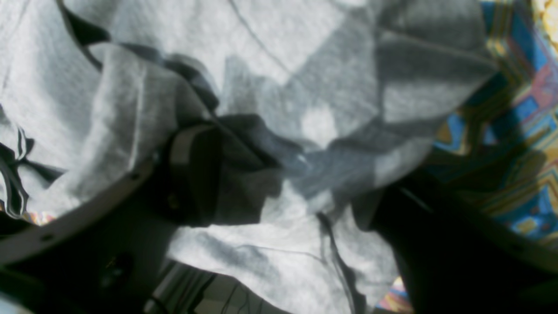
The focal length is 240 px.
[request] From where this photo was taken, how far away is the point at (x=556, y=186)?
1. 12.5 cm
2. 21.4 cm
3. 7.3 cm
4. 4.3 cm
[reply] 3
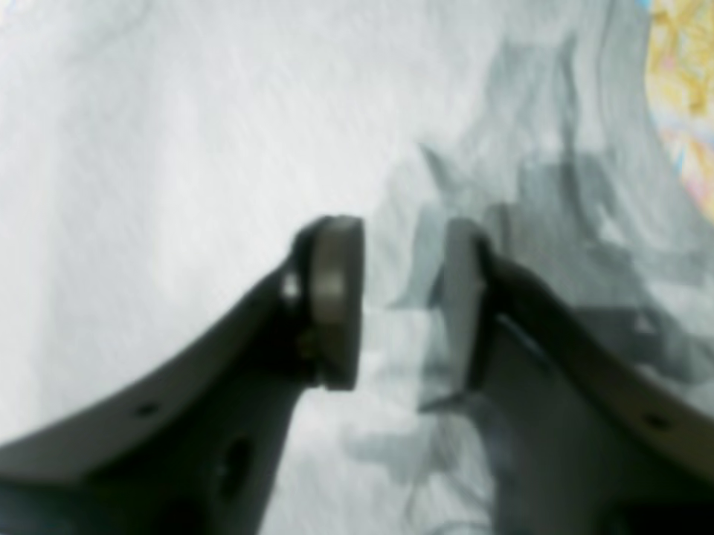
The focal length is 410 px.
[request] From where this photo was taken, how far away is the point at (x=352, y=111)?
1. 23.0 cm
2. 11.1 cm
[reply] 1
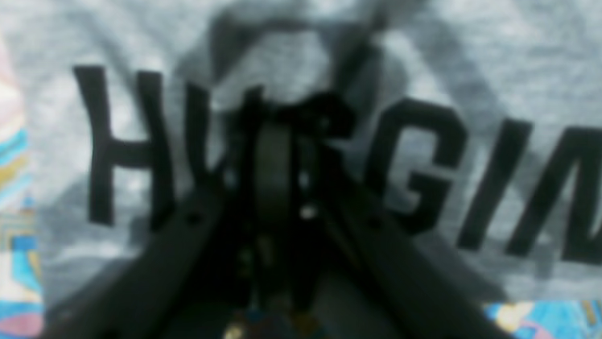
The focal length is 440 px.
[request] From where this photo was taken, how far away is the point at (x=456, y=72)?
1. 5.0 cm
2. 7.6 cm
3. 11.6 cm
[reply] 3
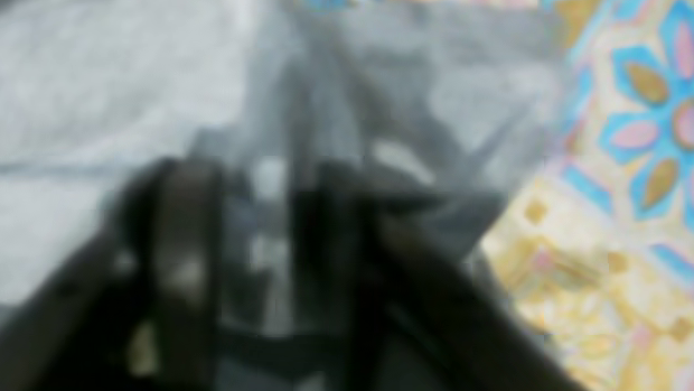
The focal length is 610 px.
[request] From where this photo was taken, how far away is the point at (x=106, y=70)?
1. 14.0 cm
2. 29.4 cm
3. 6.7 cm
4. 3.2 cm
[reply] 1
